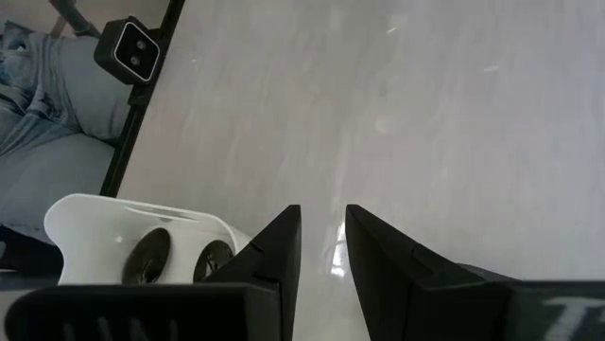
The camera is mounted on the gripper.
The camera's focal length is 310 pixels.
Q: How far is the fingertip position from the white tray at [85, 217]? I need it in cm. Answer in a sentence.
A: The white tray at [85, 217] sits 18.6 centimetres from the gripper's fingertips.
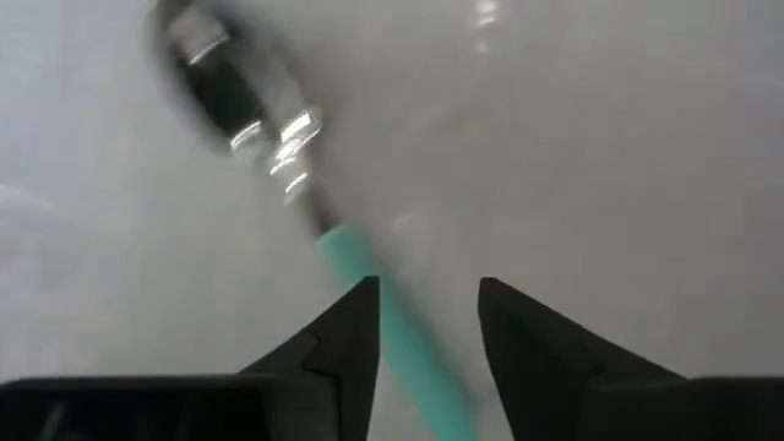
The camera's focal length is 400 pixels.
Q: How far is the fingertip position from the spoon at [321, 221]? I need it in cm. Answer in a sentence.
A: The spoon at [321, 221] sits 5.9 centimetres from the gripper's fingertips.
